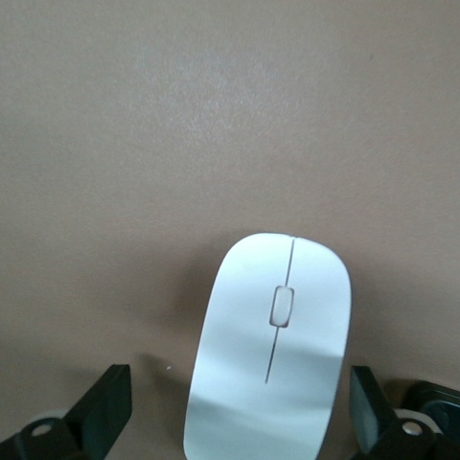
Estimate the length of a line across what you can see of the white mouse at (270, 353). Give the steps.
Actual size ≈ 5.7 cm
Endpoints: (201, 339), (340, 368)
Size in pixels = √((340 - 201)² + (368 - 339)²) = 142 px
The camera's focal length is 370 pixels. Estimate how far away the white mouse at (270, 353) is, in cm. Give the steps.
Depth = focal length · actual size / size in pixels = 370 · 5.7 / 142 = 14.9 cm
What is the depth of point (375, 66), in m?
0.16
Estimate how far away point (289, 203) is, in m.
0.16
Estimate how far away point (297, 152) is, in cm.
16.0
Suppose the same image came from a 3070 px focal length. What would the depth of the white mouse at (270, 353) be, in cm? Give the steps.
Depth = focal length · actual size / size in pixels = 3070 · 5.7 / 142 = 123.2 cm
